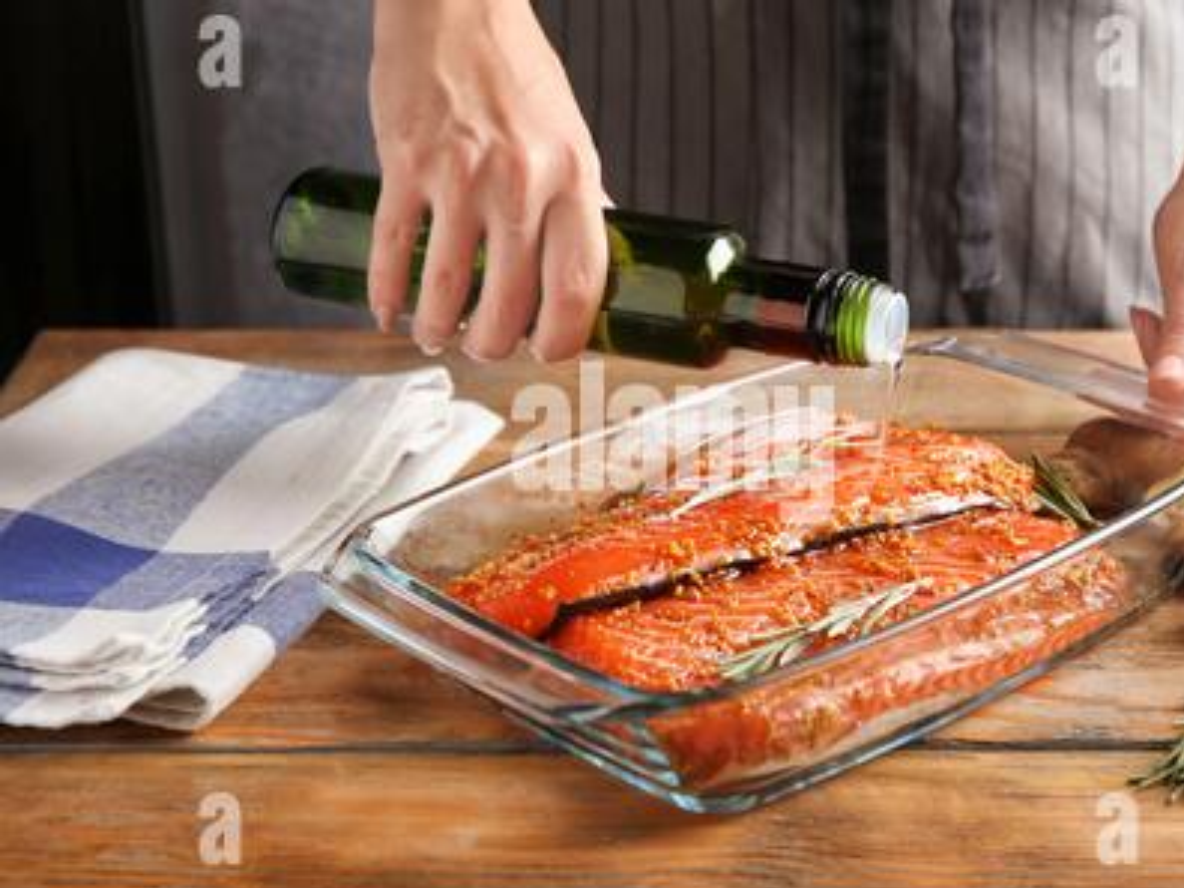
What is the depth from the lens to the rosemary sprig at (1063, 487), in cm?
118.6
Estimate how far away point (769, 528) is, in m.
1.131
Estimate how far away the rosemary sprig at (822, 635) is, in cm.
104.8
